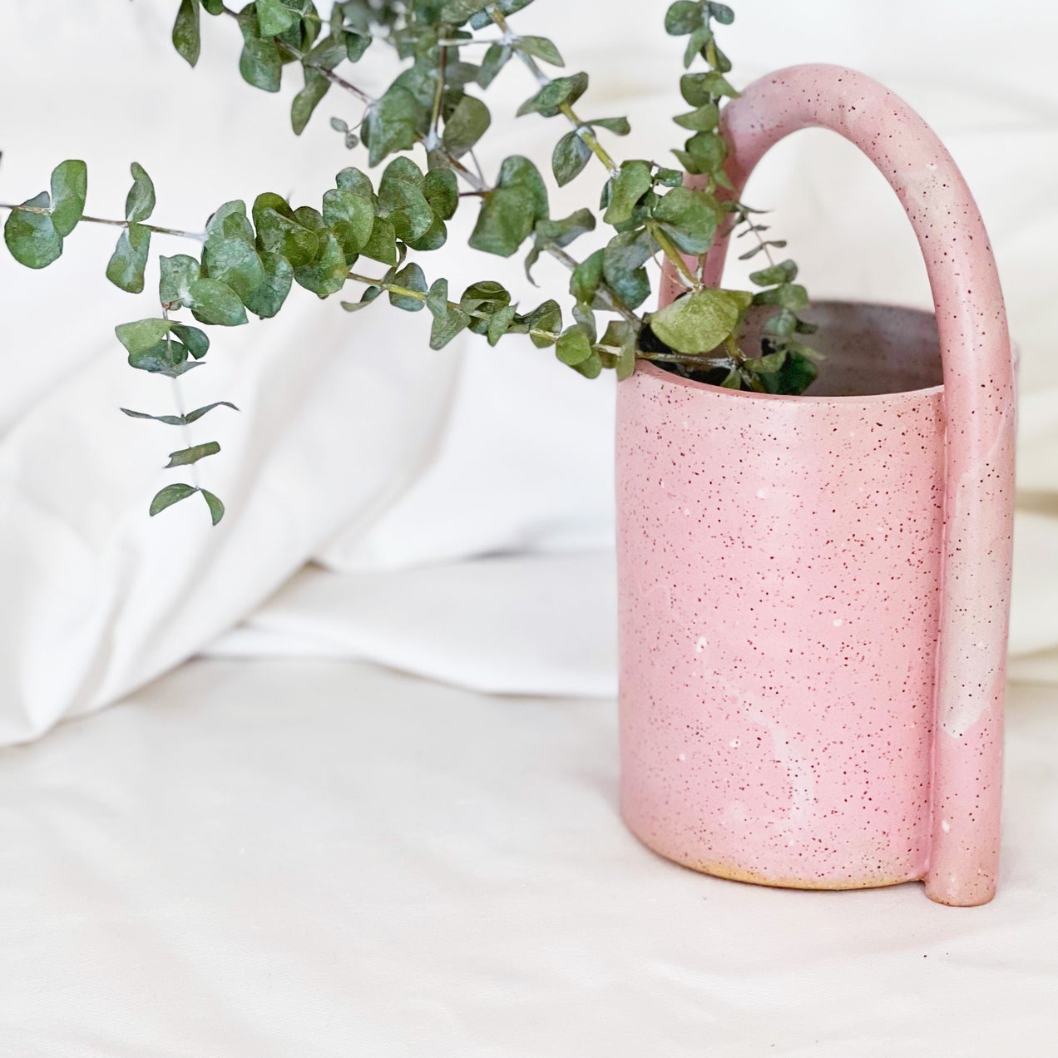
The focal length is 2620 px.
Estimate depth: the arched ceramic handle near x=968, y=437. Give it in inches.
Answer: About 30.2 in
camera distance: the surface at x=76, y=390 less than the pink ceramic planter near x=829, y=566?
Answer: No
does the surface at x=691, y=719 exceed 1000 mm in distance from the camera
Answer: No
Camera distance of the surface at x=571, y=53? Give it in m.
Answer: About 1.088 m
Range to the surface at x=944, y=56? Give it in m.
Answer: About 1.108 m
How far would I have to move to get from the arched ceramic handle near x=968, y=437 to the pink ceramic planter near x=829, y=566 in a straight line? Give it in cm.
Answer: About 5.7 cm
